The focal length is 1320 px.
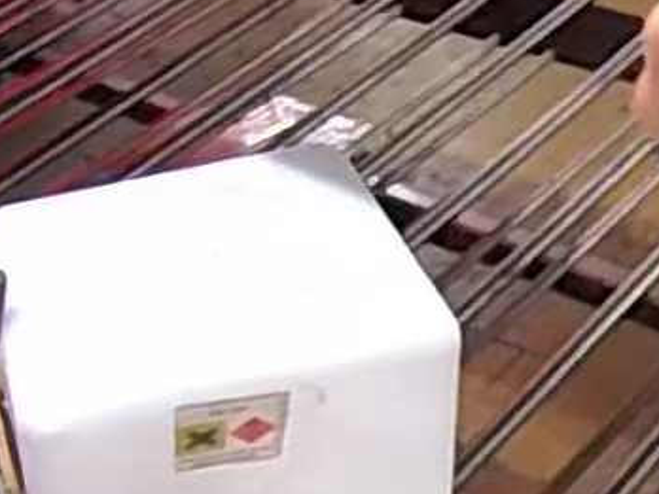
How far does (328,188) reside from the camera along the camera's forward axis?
502mm

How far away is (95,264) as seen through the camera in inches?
18.39

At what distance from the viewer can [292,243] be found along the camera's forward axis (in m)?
0.479

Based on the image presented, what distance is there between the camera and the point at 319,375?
1.444ft
